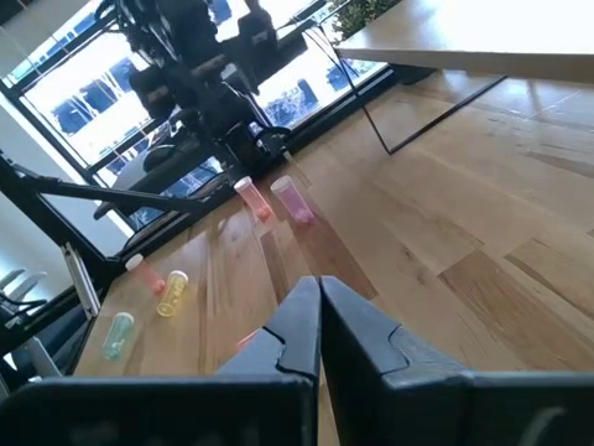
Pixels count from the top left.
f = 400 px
Q: How far into the scene is the surface at x=182, y=185, counting from the camera? Give it in centimeters.
A: 110.9 cm
Q: Let me know the depth of the surface at x=51, y=117. Give it in centimeters.
A: 323.9 cm
Q: Which is more close to camera, the surface at x=415, y=322 or the surface at x=253, y=331?
A: The surface at x=415, y=322
Q: What distance is there between the surface at x=415, y=322 and the surface at x=253, y=331? Give it in centimeters.
A: 16.4 cm
